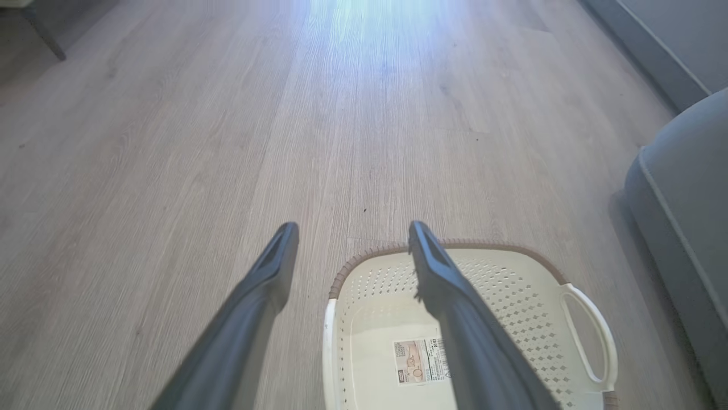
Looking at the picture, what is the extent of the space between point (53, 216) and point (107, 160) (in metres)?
0.134

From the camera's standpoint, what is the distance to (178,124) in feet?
1.986

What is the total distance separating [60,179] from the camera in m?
0.510

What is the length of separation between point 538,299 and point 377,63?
0.704 metres

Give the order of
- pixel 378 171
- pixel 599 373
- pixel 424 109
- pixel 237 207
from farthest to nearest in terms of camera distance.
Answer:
pixel 424 109, pixel 378 171, pixel 237 207, pixel 599 373

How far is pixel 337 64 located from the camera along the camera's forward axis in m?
0.775

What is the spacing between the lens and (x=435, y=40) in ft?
2.950

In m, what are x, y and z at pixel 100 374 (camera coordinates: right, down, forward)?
(-0.360, 0.248, 0.361)

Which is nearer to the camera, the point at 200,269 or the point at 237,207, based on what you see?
the point at 200,269

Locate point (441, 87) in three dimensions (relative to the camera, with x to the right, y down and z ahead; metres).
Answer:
(0.222, -0.299, 0.765)

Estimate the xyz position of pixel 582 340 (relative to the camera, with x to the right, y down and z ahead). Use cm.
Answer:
(25.4, 16.6, 30.6)

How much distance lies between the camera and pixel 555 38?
1004mm

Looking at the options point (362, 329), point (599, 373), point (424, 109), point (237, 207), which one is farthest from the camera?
point (424, 109)

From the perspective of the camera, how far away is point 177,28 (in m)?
0.797

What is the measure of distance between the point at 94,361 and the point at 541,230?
78.0cm

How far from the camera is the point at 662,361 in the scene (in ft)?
1.416

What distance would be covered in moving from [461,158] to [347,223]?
1.018ft

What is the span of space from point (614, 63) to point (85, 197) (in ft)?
5.178

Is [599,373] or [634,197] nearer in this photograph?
[599,373]

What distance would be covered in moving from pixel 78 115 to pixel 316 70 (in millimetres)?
558

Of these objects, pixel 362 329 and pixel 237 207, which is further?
pixel 237 207

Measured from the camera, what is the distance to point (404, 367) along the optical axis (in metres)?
0.391

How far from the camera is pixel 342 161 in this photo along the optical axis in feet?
1.956
